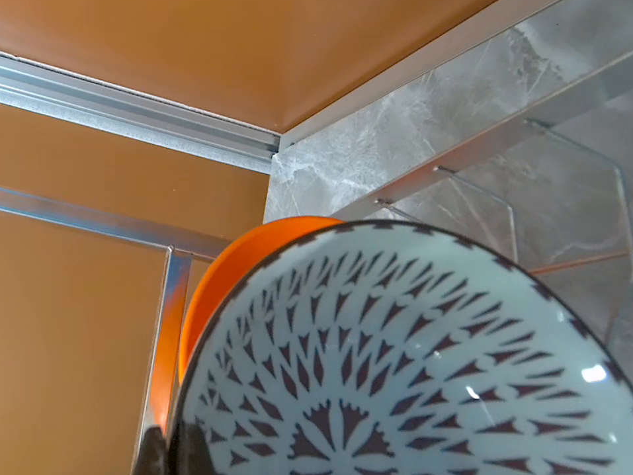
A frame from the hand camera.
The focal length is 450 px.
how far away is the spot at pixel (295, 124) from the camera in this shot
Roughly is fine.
about 542 millimetres
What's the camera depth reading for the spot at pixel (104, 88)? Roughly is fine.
about 468 millimetres
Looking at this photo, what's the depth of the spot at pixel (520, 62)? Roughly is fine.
about 262 millimetres
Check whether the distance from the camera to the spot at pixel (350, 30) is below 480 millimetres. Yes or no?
yes
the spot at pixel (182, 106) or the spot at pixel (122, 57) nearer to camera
the spot at pixel (122, 57)
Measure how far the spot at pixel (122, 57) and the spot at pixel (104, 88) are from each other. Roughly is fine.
about 78 millimetres
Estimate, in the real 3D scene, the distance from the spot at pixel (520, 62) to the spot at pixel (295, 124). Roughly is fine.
about 309 millimetres
